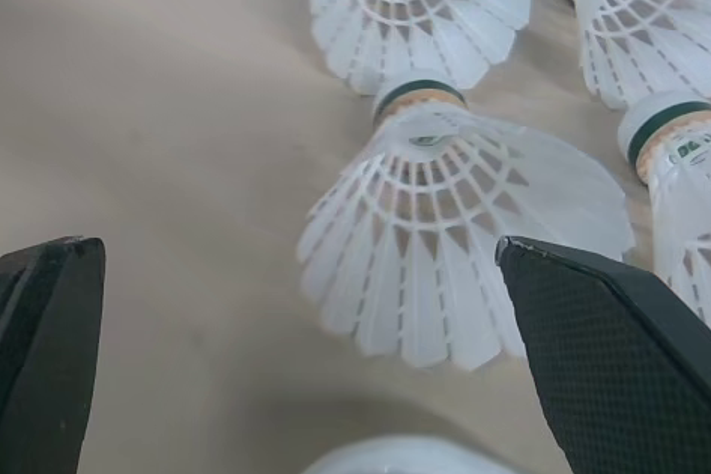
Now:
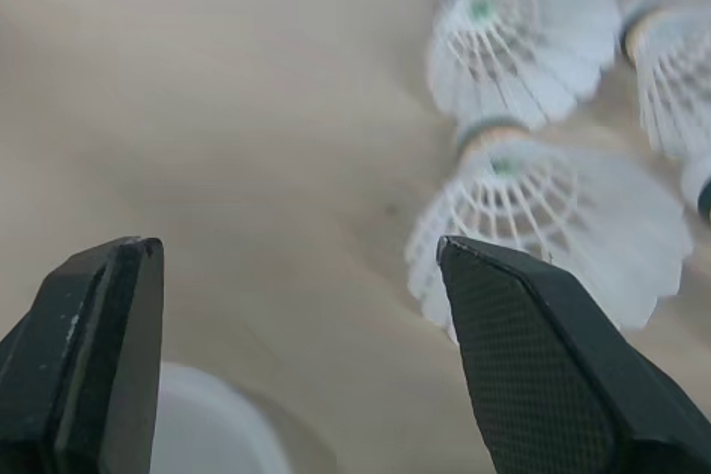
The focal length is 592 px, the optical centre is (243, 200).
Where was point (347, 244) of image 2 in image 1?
hidden
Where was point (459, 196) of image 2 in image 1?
moved
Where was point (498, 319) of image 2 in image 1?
on the gripper
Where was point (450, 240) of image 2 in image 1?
on the gripper
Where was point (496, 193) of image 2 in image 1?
moved
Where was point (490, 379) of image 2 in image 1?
on the gripper
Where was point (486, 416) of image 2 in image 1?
on the gripper
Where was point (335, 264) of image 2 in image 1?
hidden
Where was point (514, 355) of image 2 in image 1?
on the gripper
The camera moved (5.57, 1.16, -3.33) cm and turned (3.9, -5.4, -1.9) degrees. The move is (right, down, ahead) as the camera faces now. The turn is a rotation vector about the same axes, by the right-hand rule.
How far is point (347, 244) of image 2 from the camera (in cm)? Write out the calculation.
Same point in image 1: hidden, so can't triangulate
Estimated depth ≈ 18.8 cm
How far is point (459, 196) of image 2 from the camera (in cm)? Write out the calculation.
Same point in image 1: it moved, so can't triangulate
Estimated depth ≈ 17.5 cm
